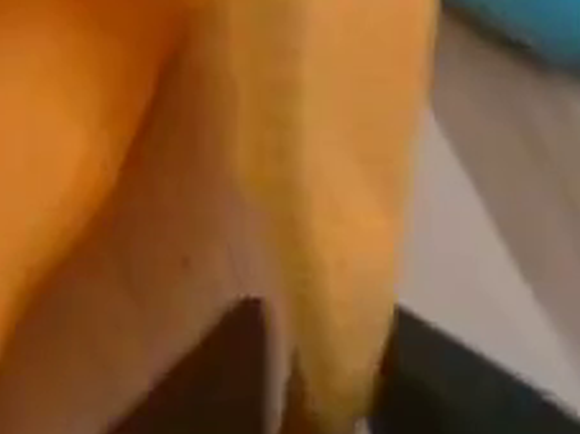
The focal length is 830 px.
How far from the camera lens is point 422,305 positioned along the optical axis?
14.6 centimetres

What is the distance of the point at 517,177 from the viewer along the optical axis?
0.523 ft

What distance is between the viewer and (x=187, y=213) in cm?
14.4

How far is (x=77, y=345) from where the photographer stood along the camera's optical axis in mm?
135

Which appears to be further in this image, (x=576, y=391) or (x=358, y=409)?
(x=576, y=391)

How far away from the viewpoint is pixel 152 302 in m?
0.139

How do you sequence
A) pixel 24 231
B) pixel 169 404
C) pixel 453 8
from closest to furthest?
pixel 169 404, pixel 24 231, pixel 453 8

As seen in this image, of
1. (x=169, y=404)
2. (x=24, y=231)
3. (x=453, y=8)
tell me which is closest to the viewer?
(x=169, y=404)

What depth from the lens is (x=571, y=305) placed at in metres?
0.148

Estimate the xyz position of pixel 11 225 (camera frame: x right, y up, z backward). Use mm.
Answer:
(-44, -1, -130)

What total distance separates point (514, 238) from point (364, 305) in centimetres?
6.9

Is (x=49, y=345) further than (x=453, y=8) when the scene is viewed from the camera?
No

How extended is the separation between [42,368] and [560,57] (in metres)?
0.115

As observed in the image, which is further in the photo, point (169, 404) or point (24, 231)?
point (24, 231)

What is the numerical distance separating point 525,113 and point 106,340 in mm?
92

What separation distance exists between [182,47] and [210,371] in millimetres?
81

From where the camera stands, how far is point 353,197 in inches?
3.72

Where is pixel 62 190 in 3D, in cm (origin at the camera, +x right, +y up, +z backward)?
(-3.7, 0.4, -13.3)

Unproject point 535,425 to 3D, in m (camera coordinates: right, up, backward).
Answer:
(0.021, -0.018, -0.073)

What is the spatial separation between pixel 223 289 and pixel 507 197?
0.056 metres

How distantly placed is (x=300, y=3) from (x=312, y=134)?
1.4cm

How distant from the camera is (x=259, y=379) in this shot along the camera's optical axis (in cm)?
8.1

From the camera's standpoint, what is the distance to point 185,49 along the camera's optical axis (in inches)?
5.81
